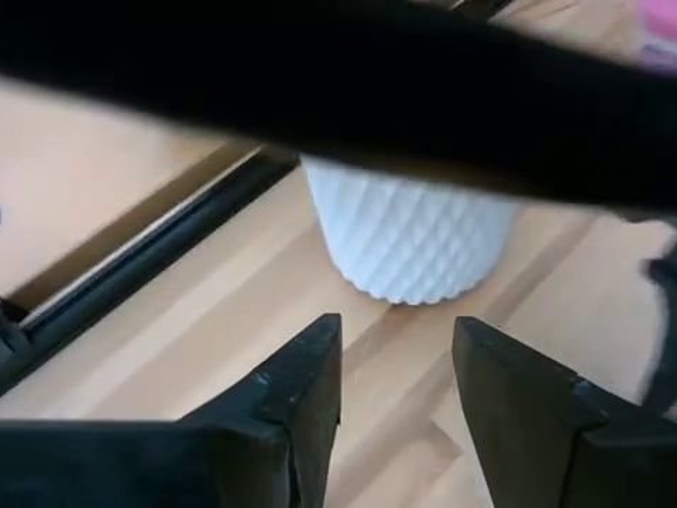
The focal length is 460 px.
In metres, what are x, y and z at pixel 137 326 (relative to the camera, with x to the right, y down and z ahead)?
(-0.138, 0.050, 0.313)

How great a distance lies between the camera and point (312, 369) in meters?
0.075

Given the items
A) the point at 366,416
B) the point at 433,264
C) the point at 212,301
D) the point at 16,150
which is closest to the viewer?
the point at 433,264

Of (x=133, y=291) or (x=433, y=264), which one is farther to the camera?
(x=133, y=291)

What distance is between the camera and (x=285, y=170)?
0.371m

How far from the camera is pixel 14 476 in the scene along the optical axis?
0.035 meters

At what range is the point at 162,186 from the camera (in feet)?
1.279

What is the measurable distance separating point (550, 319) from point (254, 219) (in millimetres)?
218

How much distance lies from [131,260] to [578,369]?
306 millimetres

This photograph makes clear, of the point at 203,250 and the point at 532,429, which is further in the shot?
the point at 203,250

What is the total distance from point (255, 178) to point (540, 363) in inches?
12.44

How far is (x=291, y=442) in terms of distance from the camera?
59 mm

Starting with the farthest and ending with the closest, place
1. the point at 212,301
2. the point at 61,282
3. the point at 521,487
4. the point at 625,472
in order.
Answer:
1. the point at 61,282
2. the point at 212,301
3. the point at 521,487
4. the point at 625,472

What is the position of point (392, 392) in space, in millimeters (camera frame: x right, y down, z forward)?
(31, 80, 262)

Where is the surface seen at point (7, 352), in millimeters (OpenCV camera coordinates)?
(-216, 64, 297)

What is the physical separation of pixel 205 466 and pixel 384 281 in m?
0.231

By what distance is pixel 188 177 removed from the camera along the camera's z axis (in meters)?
0.392

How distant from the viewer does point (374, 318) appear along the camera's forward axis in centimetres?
29.0

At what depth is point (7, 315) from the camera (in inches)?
11.90

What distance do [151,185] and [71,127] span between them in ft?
0.464

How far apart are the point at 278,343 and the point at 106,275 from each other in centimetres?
14.6

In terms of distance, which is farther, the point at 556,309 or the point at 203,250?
the point at 203,250

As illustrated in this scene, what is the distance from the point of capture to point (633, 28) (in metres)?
0.387
